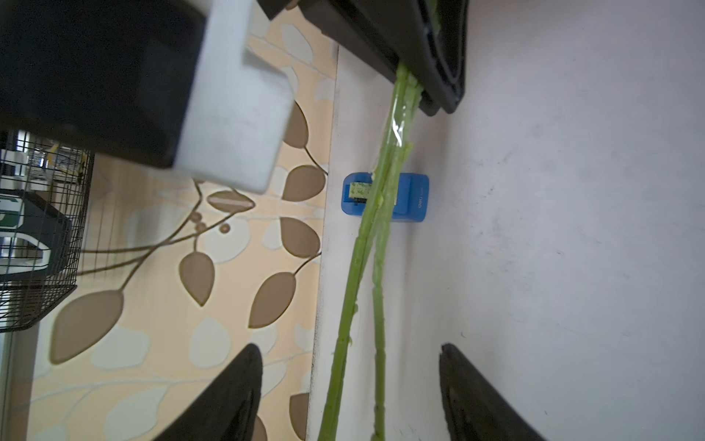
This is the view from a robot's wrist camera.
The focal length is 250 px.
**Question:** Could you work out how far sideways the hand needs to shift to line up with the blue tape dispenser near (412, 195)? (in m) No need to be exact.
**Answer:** 0.07 metres right

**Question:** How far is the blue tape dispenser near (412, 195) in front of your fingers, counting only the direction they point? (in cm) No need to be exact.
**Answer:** approximately 19 centimetres

